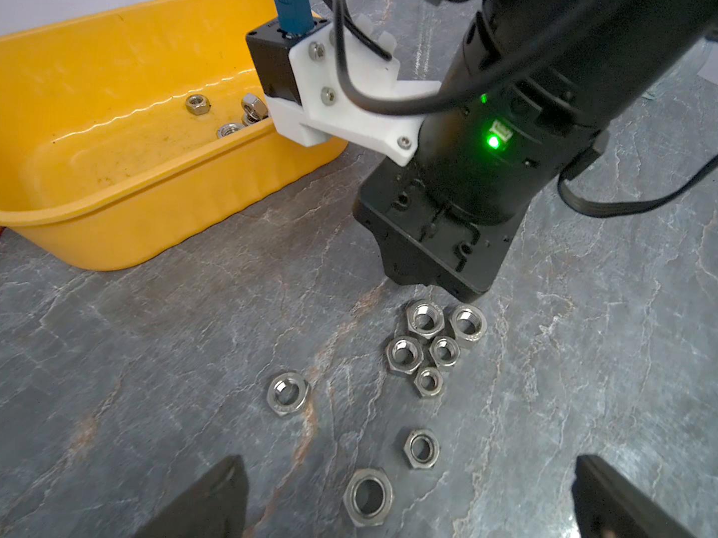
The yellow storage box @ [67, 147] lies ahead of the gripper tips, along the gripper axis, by 21.1 centimetres.
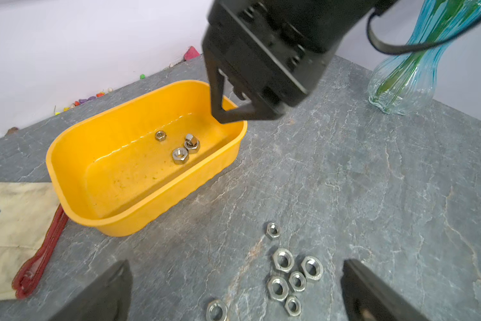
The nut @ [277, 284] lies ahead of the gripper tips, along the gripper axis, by 9.3 centimetres.
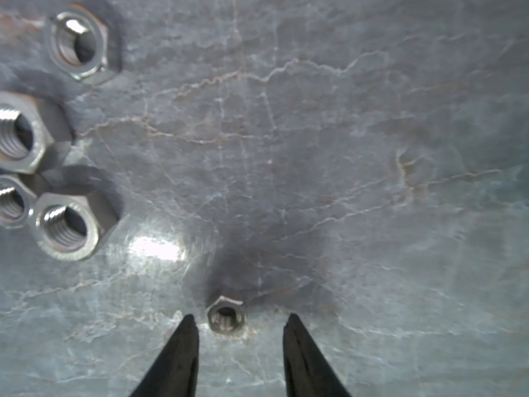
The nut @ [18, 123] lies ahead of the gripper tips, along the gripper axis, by 2.3 centimetres.
